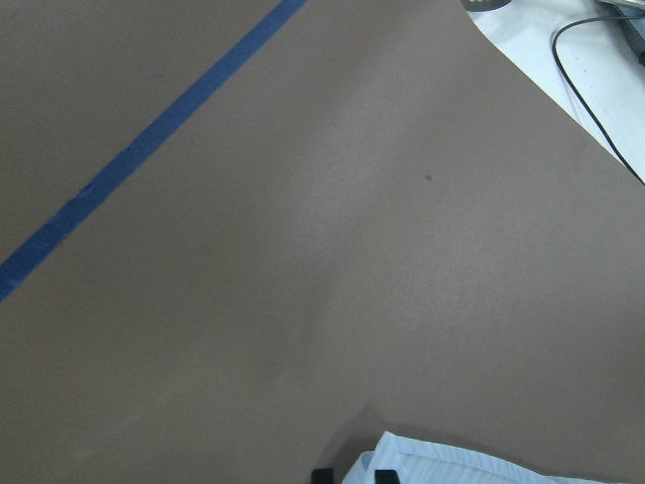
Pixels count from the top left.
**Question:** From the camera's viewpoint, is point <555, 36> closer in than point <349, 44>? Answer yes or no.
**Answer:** no

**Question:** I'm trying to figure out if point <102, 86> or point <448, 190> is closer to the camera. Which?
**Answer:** point <102, 86>

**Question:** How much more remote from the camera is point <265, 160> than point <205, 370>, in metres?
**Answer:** Point <265, 160> is 0.033 m farther back.

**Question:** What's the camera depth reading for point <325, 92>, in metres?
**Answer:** Roughly 0.256 m.

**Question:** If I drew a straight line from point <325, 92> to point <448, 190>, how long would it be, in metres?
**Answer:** Close to 0.089 m.

